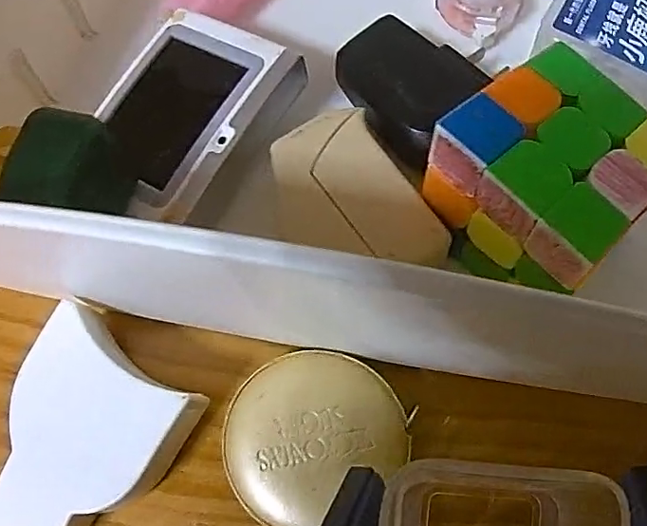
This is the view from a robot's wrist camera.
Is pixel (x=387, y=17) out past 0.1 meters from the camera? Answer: yes
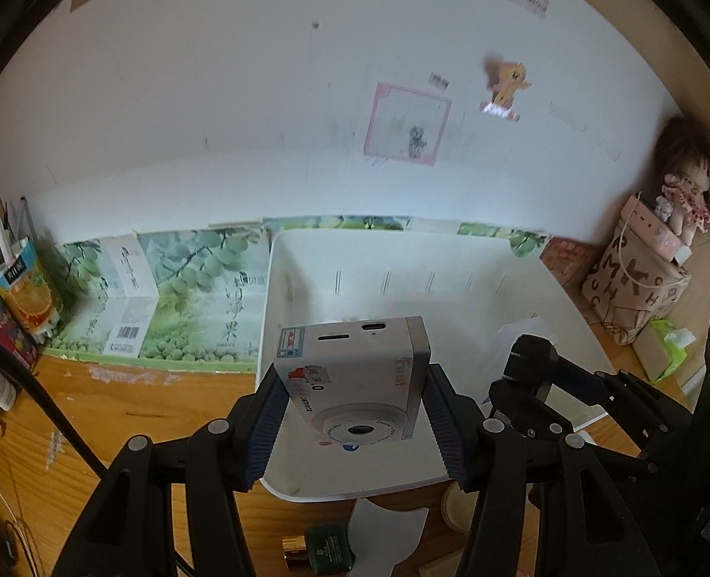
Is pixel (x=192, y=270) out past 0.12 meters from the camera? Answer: yes
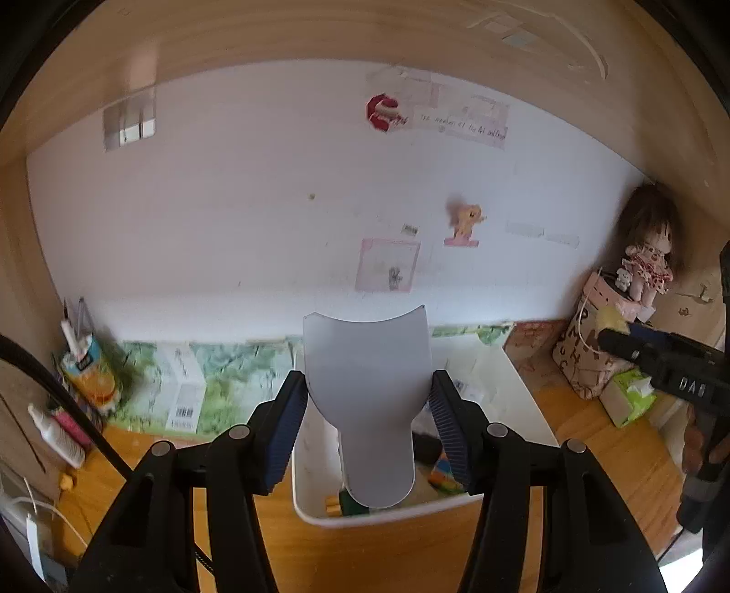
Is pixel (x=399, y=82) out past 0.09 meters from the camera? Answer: yes
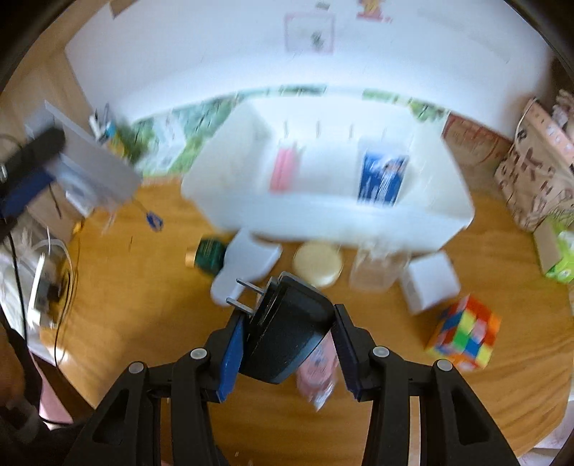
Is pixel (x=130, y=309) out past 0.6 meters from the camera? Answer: no
